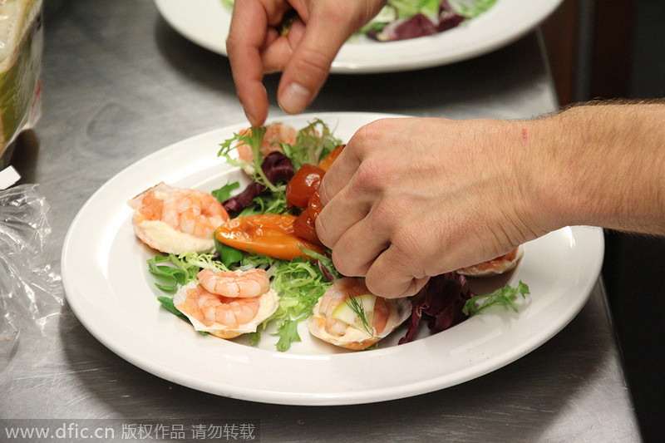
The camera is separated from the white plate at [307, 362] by 60 centimetres.
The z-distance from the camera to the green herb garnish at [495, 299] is 62 centimetres.
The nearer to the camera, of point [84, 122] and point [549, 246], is point [549, 246].
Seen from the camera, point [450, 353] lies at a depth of 60 centimetres.
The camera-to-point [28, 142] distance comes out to 83 centimetres.
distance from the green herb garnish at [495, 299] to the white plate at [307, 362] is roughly 11 centimetres
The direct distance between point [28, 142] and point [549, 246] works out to 41 centimetres.
